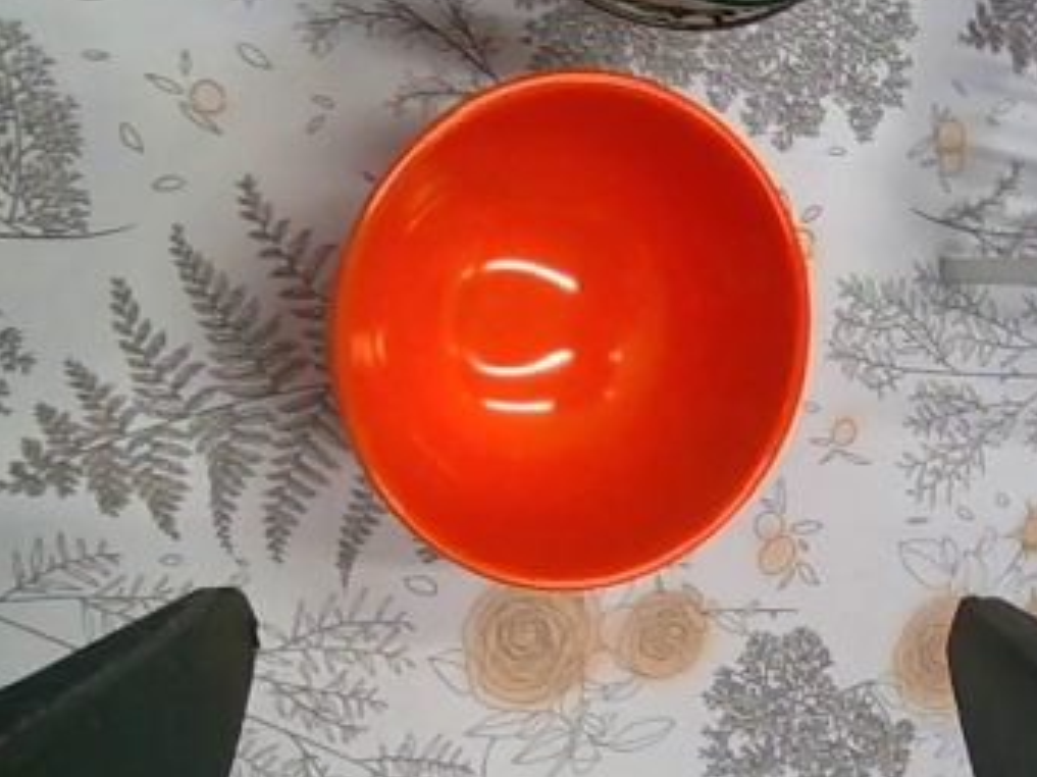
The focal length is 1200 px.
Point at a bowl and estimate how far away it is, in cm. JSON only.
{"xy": [567, 328], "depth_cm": 29.1}
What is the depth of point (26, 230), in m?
0.260
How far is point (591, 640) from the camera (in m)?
0.339
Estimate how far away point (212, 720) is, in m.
0.137
